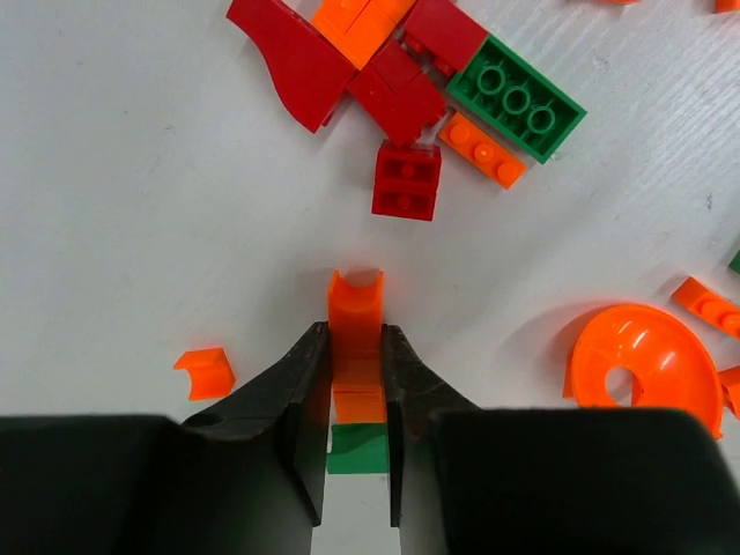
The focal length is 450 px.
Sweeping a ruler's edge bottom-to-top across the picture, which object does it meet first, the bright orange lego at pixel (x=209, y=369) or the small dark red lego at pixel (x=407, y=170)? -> the bright orange lego
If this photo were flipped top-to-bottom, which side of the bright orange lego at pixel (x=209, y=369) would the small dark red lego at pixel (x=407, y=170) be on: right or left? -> right
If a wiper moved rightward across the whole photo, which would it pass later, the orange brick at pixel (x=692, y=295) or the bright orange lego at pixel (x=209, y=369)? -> the orange brick
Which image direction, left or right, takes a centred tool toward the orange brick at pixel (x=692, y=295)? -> right
